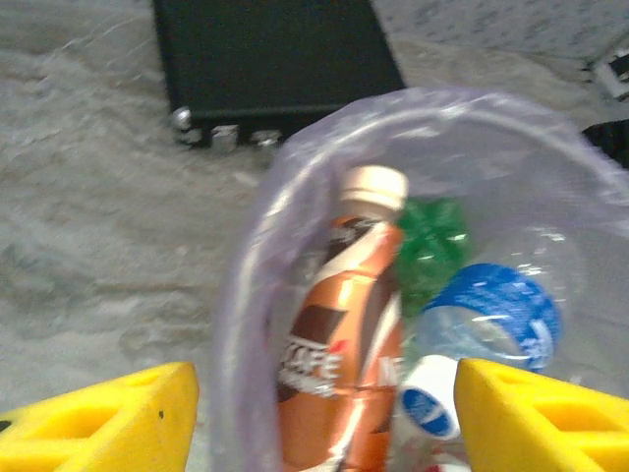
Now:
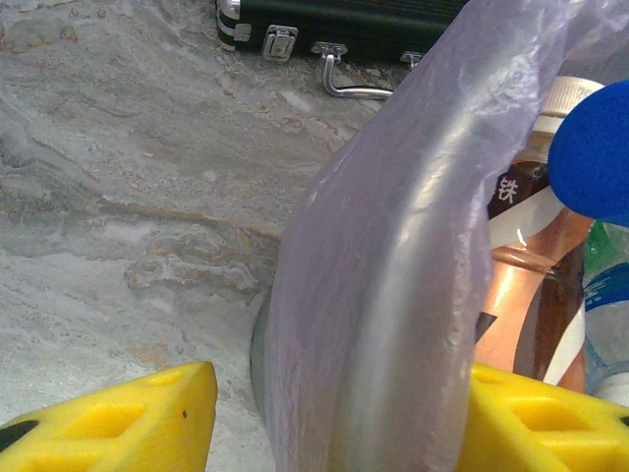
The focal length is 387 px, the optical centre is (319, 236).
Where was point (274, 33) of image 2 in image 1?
[218, 133]
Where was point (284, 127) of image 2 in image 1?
[238, 202]
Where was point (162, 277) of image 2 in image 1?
[150, 340]
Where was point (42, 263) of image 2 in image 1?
[51, 342]
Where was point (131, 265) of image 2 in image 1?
[123, 334]
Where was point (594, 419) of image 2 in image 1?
on the gripper
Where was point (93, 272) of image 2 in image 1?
[93, 344]
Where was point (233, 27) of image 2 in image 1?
[187, 132]
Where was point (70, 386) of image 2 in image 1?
hidden
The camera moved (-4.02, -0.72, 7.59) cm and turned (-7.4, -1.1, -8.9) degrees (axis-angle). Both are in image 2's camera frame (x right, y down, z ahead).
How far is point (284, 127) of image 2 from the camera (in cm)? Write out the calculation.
Same point in image 1: (238, 202)
Lens distortion: small
With the camera's turn undone = (238, 202) rotated by (7.4, 1.1, 8.9) degrees = (254, 139)
Shift in x = 254 − 284 = -30 px
Pixels from centre = 254 − 319 = -65 px
Depth = (focal length × move right − pixels from centre × move ahead) / shift = (387 × (-4.02) − (-65) × 7.59) / (-30) = (-1555.74 − (-493.35)) / (-30) = -1062.39 / (-30) = 35.4 cm
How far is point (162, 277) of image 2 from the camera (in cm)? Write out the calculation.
Same point in image 1: (150, 340)
Lens distortion: small
With the camera's turn undone = (150, 340) rotated by (7.4, 1.1, 8.9) degrees = (152, 262)
Shift in y = 262 − 277 = -15 px
Pixels from centre = 262 − 236 = 26 px
Depth = (focal length × move down − pixels from centre × move ahead) / shift = (387 × (-0.72) − 26 × 7.59) / (-15) = (-278.64 − 197.34) / (-15) = -475.98 / (-15) = 31.7 cm
